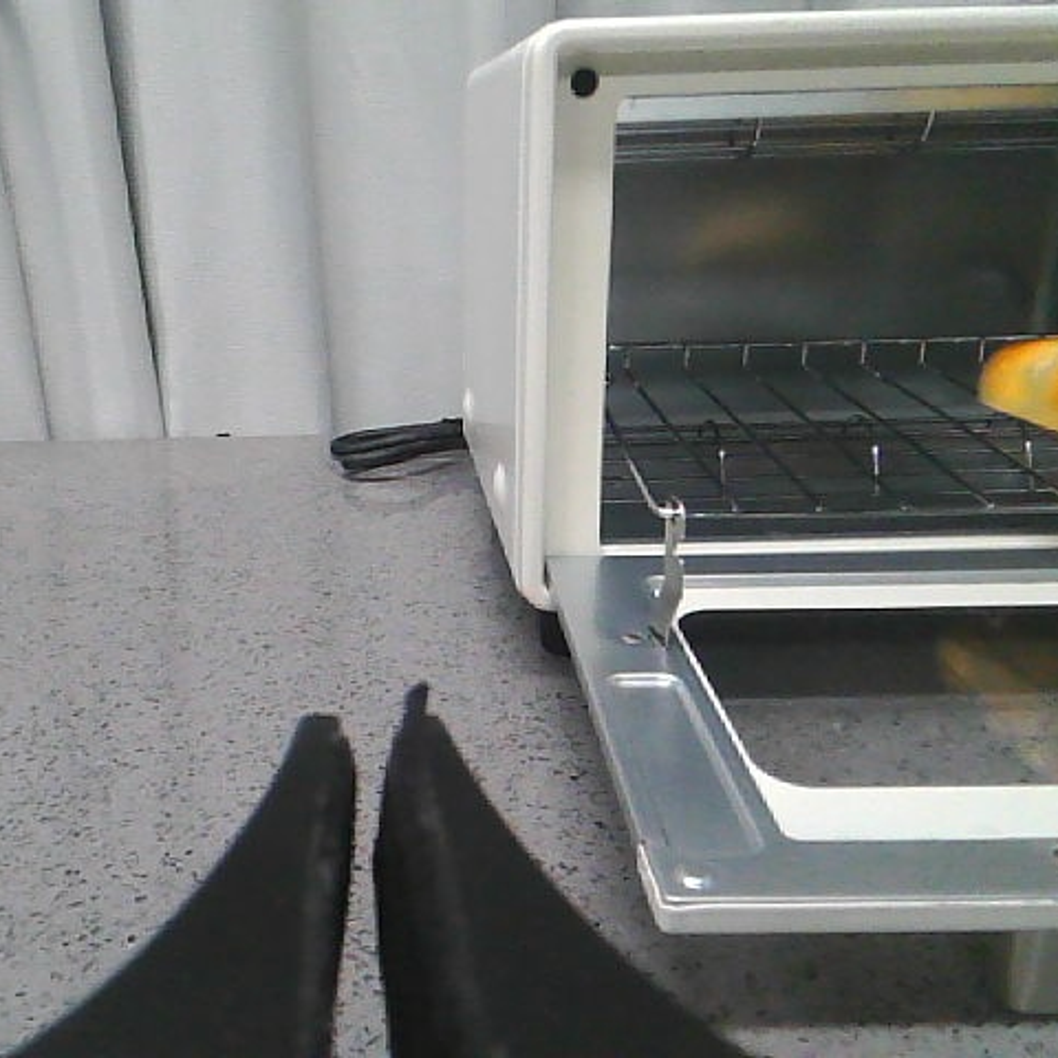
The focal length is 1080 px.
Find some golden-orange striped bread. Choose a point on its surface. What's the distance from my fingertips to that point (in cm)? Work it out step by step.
Where the fingertips would meet: at (365, 793), depth ≈ 11.6 cm
Golden-orange striped bread: at (1026, 380), depth ≈ 34.7 cm
Ahead = object depth - fingertip depth = 34.7 - 11.6 = 23.1 cm
Right of the fingertips ≈ 20.8 cm
Down from the fingertips ≈ -6.6 cm
Total distance = sqrt(ahead^2 + right^2 + down^2) = sqrt(23.1^2 + 20.8^2 + (-6.6)^2) = 31.8 cm
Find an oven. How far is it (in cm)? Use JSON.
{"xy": [761, 236], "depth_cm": 52.7}
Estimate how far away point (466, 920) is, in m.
0.075
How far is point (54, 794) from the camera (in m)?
0.311
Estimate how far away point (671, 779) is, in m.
0.245
